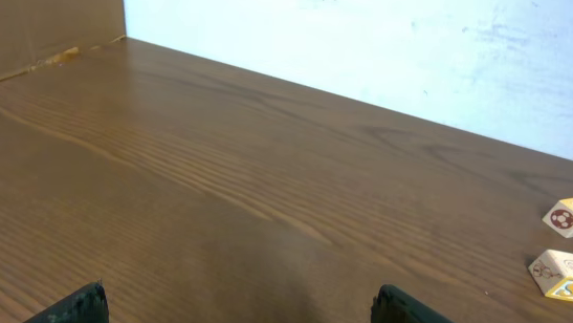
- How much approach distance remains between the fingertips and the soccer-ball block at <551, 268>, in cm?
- That'd be 16.3 centimetres.
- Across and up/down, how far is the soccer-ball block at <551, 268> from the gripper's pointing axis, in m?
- To line the gripper up with the soccer-ball block at <551, 268> in its own frame, it should move 0.273 metres to the right and 0.127 metres down.
